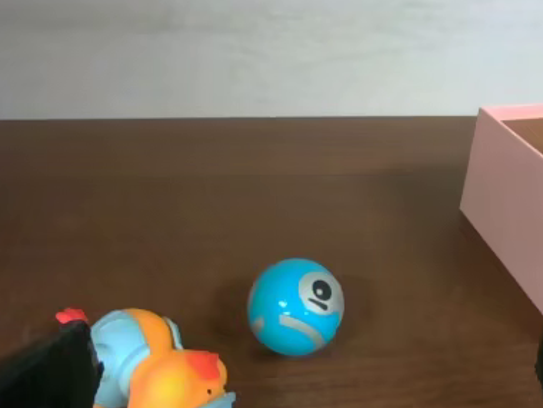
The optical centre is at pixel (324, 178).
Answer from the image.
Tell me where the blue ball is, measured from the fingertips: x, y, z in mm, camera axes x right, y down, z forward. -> (-15, 33, 165)
